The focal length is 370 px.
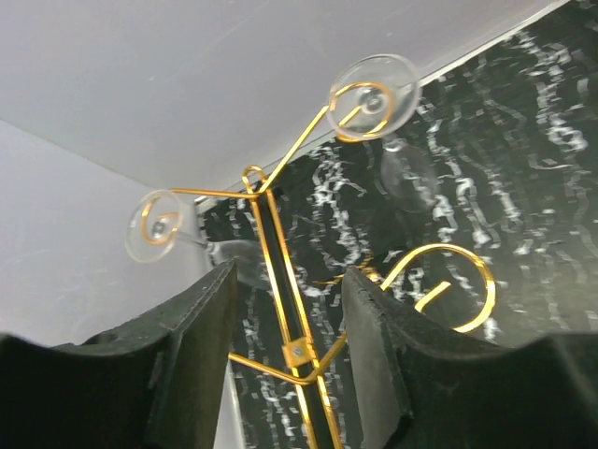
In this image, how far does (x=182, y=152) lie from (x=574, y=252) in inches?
22.22

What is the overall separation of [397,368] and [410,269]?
43.0 centimetres

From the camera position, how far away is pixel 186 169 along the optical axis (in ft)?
2.141

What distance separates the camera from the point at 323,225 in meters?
0.579

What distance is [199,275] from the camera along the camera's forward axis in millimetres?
671

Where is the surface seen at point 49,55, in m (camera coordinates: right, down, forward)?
(-0.282, -0.199, 0.420)

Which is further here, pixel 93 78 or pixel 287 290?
pixel 93 78

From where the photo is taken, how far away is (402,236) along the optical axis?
51.4 cm

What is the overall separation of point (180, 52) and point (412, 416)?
0.500 meters

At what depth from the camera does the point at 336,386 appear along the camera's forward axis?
0.499 metres

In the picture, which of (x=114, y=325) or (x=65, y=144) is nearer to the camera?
(x=114, y=325)

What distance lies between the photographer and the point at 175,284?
0.616 metres

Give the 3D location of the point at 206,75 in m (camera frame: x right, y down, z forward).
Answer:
(-0.118, -0.207, 0.499)

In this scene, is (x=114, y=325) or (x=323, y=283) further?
(x=323, y=283)

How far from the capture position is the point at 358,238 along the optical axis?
0.545 m

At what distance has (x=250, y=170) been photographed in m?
0.312

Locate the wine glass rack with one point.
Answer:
[269, 235]

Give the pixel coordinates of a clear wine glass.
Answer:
(374, 82)

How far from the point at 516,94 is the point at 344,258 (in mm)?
326
